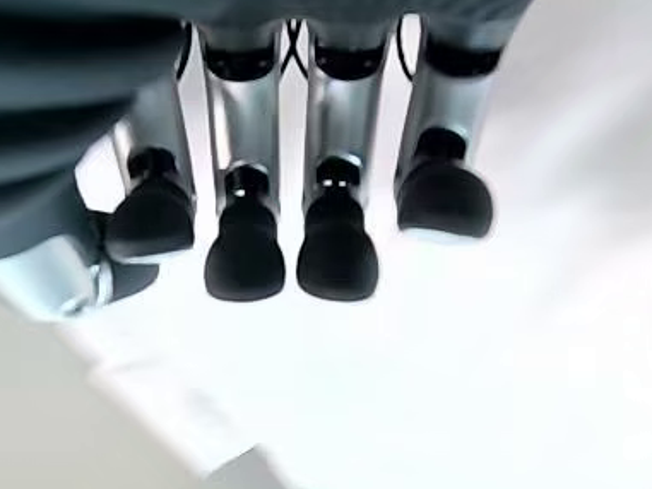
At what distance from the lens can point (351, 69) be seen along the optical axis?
0.11 meters

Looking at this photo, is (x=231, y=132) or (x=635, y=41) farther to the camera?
(x=635, y=41)

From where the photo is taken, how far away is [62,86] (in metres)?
0.06

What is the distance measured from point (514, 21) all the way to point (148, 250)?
0.261 ft

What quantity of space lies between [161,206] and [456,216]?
5.9 centimetres

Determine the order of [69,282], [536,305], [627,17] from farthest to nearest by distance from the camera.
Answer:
[536,305], [627,17], [69,282]

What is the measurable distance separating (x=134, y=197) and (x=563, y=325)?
21.7 cm

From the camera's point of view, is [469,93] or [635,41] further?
[635,41]

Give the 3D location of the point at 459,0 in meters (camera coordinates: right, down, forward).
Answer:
(0.019, -0.036, 0.086)

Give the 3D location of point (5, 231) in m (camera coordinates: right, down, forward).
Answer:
(-0.048, -0.002, 0.077)

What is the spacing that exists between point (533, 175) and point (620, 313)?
0.239ft

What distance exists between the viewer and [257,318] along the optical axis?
1.434ft

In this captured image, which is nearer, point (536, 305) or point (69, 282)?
point (69, 282)

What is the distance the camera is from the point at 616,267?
0.774ft

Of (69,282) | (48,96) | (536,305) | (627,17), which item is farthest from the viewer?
(536,305)

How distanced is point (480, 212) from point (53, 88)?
0.08m

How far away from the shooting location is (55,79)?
0.06 m

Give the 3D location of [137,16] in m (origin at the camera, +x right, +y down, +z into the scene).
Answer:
(-0.021, -0.026, 0.061)

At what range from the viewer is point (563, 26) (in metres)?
0.20

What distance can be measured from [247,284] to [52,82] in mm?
65

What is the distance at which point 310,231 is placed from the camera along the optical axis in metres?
0.12

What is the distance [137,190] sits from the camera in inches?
4.53

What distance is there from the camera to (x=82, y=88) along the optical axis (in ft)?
0.20
